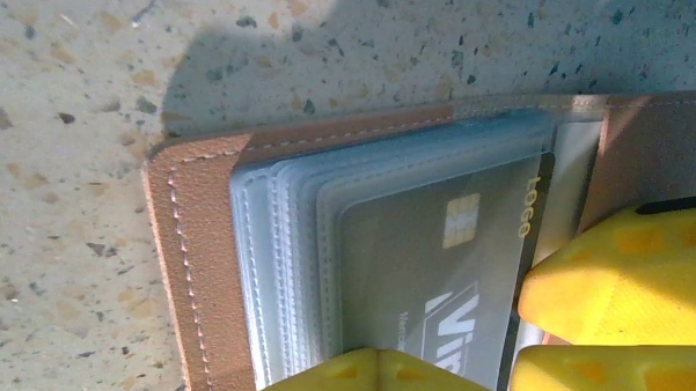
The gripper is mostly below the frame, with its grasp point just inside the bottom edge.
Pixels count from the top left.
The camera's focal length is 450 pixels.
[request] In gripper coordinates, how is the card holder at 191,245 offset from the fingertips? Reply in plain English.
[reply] Approximately 3 centimeters to the left, 3 centimeters up and 1 centimeter back.
